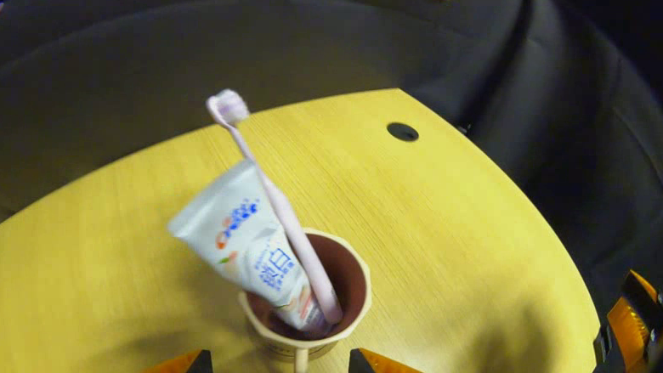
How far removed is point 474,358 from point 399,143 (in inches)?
14.00

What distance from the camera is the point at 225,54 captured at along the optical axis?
0.941 feet

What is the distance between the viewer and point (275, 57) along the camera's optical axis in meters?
0.332

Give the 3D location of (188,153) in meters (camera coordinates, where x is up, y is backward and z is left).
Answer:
(0.060, -0.340, 0.194)

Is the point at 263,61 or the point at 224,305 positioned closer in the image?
the point at 224,305

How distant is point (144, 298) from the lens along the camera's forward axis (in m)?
0.199

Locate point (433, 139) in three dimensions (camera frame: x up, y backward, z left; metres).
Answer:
(0.099, -0.459, -0.182)

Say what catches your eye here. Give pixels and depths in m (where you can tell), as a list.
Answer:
- beige cup [334,330]
- pale pink toothbrush [274,195]
- wooden desktop [461,264]: 0.284 m
- white toothpaste tube [245,238]
- stem [302,359]

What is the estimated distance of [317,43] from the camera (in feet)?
1.121

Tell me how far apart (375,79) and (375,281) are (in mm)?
414

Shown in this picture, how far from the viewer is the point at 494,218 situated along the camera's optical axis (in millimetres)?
346

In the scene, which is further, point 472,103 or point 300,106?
point 472,103

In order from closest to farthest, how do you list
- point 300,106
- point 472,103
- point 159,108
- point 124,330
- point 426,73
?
point 124,330 → point 159,108 → point 300,106 → point 426,73 → point 472,103

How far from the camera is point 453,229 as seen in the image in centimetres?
31.7

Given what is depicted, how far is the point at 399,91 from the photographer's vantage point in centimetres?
56.6

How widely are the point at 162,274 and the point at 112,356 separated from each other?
0.116m

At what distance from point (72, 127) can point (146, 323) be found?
0.899 ft

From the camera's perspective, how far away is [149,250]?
9.28 inches
